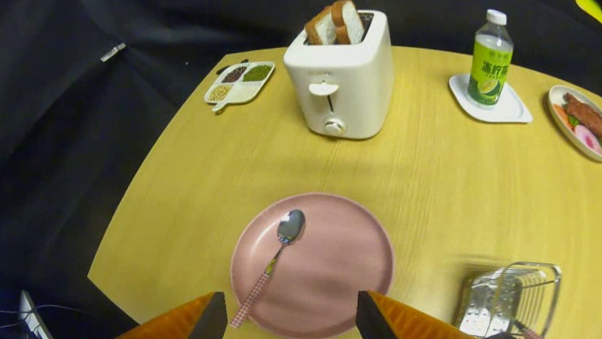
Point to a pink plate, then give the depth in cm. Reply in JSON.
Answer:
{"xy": [336, 276], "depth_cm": 29.8}

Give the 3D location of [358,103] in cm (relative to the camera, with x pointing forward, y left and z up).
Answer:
(34.5, -7.6, 10.2)

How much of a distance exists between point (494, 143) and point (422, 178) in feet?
0.52

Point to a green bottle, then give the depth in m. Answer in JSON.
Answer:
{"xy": [489, 59], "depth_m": 0.293}

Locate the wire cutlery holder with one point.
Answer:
(511, 298)

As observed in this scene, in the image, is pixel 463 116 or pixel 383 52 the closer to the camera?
pixel 383 52

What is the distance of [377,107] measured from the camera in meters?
0.36

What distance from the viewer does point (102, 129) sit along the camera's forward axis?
0.74 m

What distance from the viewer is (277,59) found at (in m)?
0.66

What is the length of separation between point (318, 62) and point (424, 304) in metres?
0.36

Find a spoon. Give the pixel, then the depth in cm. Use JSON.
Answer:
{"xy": [274, 259], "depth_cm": 32.4}

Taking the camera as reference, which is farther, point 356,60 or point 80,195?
point 80,195

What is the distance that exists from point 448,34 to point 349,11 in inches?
13.98

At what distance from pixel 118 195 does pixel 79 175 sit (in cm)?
19.4

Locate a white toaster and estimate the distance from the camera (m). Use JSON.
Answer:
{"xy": [341, 84], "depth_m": 0.317}

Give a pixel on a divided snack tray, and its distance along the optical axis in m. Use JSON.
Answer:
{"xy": [239, 84], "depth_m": 0.602}

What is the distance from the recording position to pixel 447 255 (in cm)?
28.0

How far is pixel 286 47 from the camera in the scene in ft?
2.31

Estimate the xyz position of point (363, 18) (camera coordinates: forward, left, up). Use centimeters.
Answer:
(37.7, -10.6, 29.8)

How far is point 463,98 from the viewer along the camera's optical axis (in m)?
0.40

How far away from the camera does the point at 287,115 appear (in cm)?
50.2

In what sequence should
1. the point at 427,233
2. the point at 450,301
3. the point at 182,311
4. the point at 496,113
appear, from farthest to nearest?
the point at 496,113 → the point at 427,233 → the point at 450,301 → the point at 182,311

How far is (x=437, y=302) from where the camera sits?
0.25 metres
